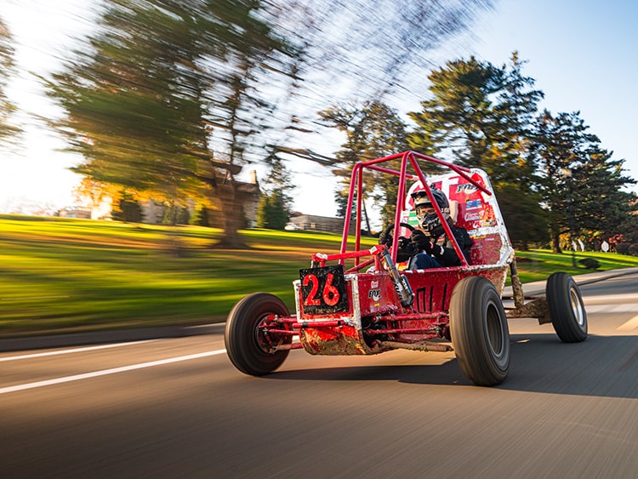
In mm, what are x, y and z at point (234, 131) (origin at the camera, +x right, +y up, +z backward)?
(-1822, 2325, -12188)

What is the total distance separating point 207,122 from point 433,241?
6326 mm

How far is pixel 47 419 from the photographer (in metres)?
3.74

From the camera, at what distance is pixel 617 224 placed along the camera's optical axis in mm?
73500

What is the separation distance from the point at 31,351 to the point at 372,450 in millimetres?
5702

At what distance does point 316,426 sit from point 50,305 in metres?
10.3

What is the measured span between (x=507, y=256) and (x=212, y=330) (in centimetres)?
500

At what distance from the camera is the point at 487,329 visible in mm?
4250

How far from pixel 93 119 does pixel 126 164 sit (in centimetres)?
97

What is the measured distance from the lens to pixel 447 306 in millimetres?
5688

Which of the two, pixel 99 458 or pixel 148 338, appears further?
pixel 148 338

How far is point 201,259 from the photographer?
21.1 meters

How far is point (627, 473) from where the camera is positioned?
2574mm

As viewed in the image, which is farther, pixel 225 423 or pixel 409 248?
pixel 409 248

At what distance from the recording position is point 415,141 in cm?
1980

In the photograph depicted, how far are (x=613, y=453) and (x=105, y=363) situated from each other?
4.97m

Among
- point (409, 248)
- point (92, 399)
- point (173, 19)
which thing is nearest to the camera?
point (92, 399)

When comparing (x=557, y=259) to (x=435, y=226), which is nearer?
(x=435, y=226)

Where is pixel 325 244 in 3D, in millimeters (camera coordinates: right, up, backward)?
(377, -302, -33500)

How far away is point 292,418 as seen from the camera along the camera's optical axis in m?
3.67

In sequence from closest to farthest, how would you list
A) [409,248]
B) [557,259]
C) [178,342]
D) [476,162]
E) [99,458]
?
[99,458] → [409,248] → [178,342] → [476,162] → [557,259]

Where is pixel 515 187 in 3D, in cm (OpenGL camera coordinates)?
(966, 254, -2777)

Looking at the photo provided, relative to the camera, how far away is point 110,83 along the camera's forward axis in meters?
9.47
